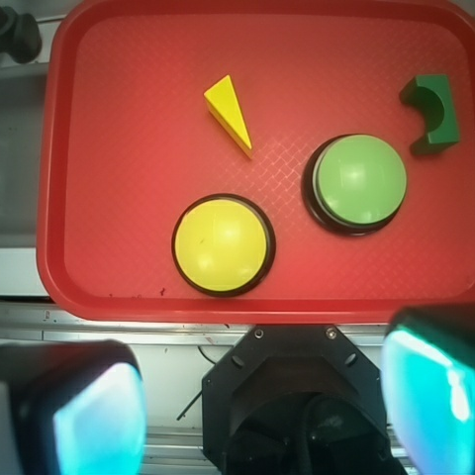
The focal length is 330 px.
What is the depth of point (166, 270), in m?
0.28
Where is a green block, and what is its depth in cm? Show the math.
Position in the image: (427, 93)
Edge pixels: (421, 75), (437, 153)
Size in the image = √((437 - 421)² + (153 - 75)²) = 80 px
Real size ≈ 6.5 cm
Distance = focal length · real size / size in the image = 330 · 6.5 / 80 = 26.8 cm
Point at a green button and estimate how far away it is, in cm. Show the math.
Position in the image: (359, 178)
Edge pixels: (314, 179), (406, 179)
Size in the image = 406 - 314 = 92 px
Real size ≈ 7.2 cm
Distance = focal length · real size / size in the image = 330 · 7.2 / 92 = 25.8 cm
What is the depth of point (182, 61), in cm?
28.8
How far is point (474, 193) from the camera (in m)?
0.29
